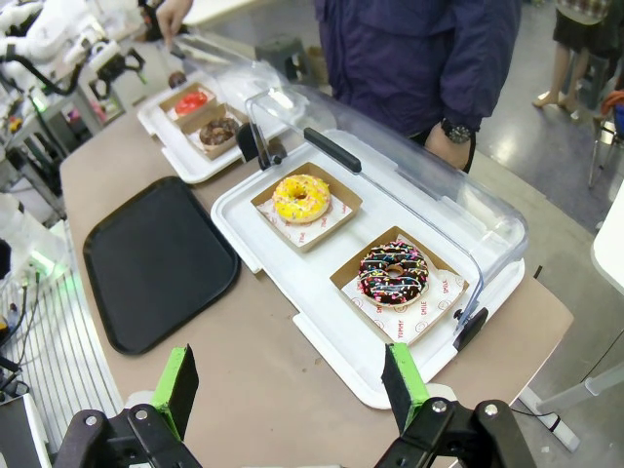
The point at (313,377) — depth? 17.0 inches.
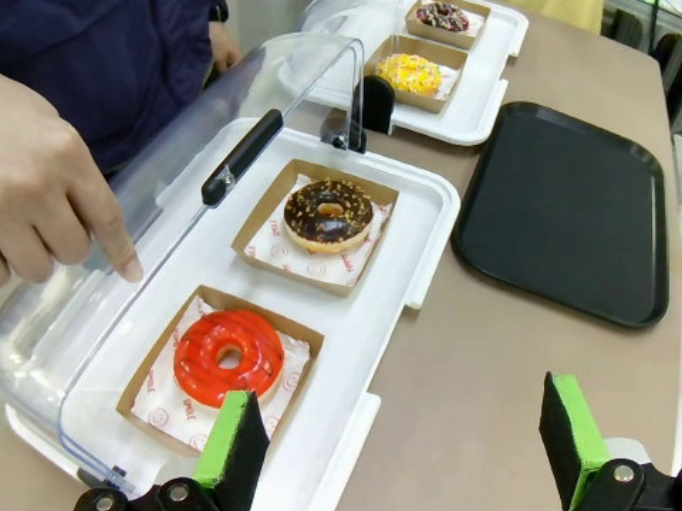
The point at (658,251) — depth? 22.2 inches.
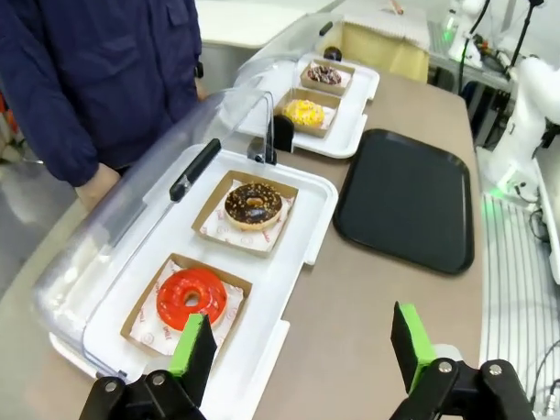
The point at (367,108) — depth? 32.5 inches.
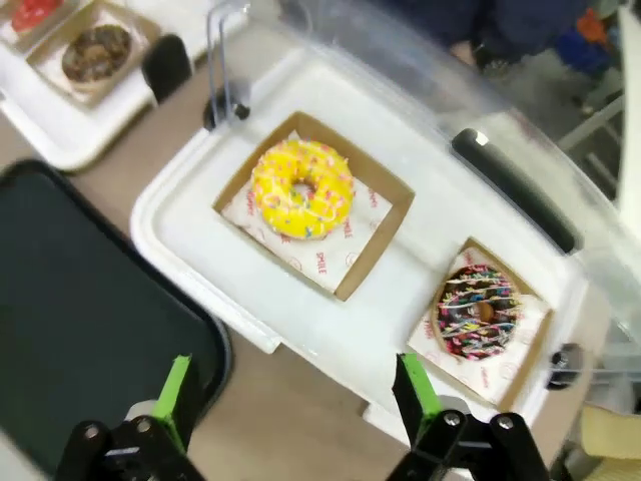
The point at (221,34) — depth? 8.6 inches.
